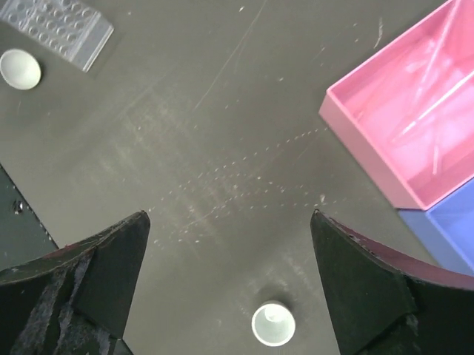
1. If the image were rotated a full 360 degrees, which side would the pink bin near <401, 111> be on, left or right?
Right
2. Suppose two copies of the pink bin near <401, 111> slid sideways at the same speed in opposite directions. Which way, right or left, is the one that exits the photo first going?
Right
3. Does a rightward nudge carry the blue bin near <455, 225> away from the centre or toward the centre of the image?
Away from the centre
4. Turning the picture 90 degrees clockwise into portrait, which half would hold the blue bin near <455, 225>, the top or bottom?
Bottom
